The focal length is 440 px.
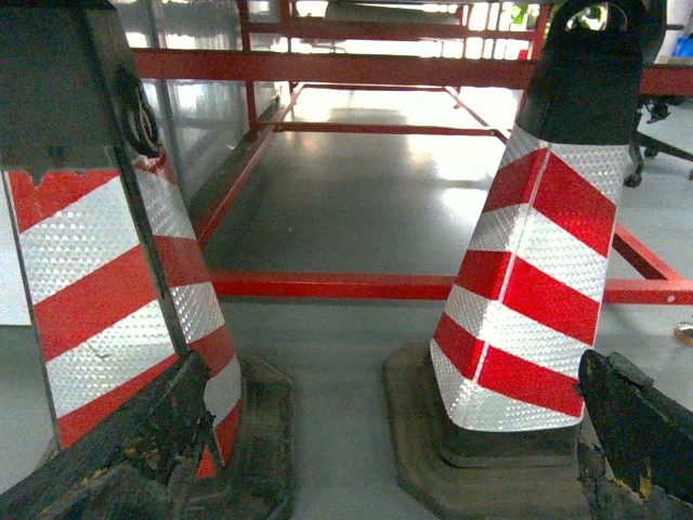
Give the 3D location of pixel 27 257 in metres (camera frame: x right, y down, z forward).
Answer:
(-0.312, -0.014, 0.413)

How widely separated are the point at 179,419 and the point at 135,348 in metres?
0.43

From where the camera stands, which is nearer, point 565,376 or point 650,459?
point 650,459

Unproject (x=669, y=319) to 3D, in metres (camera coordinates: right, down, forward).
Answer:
(0.764, 0.116, 1.060)

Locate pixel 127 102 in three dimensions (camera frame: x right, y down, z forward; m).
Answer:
(-0.209, -0.155, 0.397)

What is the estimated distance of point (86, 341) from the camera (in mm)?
453

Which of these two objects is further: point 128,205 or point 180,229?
point 180,229

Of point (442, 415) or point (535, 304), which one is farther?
point (442, 415)

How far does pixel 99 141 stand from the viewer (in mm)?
383

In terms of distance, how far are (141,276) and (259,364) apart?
1.334 feet

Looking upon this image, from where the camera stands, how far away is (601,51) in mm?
449

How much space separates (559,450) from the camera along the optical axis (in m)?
0.67

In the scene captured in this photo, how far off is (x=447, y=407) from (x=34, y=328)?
0.54 meters

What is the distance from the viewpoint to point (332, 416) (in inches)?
30.53

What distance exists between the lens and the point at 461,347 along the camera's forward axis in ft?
2.10

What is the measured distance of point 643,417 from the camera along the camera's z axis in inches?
3.13

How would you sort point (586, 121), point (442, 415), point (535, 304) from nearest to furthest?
point (586, 121) < point (535, 304) < point (442, 415)

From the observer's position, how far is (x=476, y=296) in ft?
1.99

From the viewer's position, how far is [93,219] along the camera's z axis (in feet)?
1.33

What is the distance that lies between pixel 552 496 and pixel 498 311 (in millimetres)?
300

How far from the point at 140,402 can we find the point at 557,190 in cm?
51.1

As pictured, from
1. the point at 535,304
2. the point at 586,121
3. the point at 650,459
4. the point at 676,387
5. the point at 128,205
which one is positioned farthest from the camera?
the point at 676,387

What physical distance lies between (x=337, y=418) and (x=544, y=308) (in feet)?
1.33
